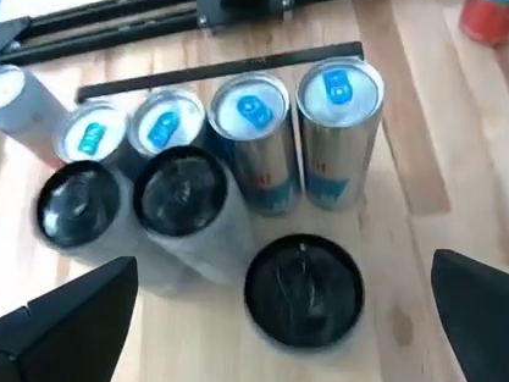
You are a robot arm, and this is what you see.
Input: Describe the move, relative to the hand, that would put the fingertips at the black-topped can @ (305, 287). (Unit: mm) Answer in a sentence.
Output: The move is 20 mm right, 40 mm down and 59 mm forward.
